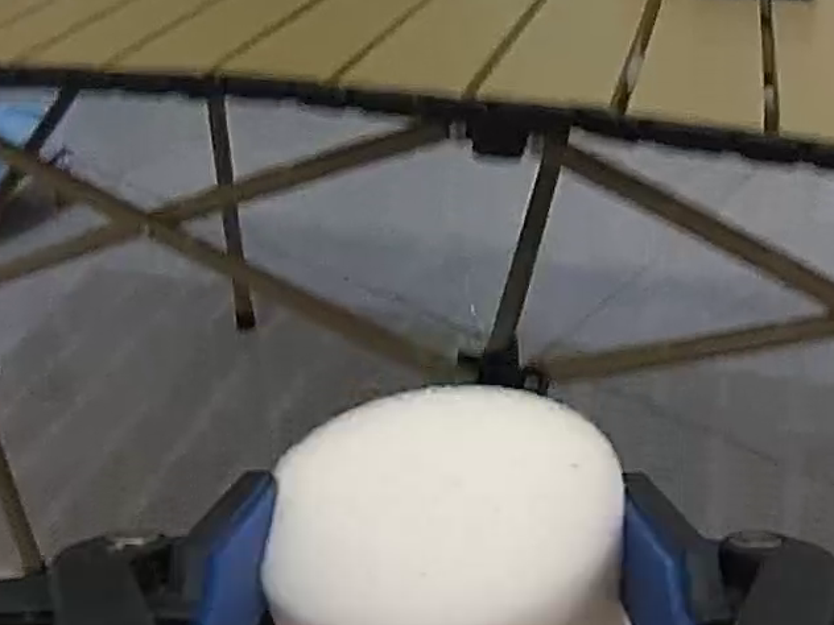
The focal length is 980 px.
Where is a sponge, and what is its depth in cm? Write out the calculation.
Position in the image: (445, 535)
Opposite edges: (264, 582), (618, 567)
Size in the image = sqrt((618 - 264)**2 + (582 - 567)**2) = 354 px
Physical size ~ 4.4 cm
Depth = focal length * physical size / size in the image = 980 * 4.4 / 354 = 12.2 cm
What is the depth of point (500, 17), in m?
0.479
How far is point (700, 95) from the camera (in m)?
0.386
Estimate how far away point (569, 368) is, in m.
0.519
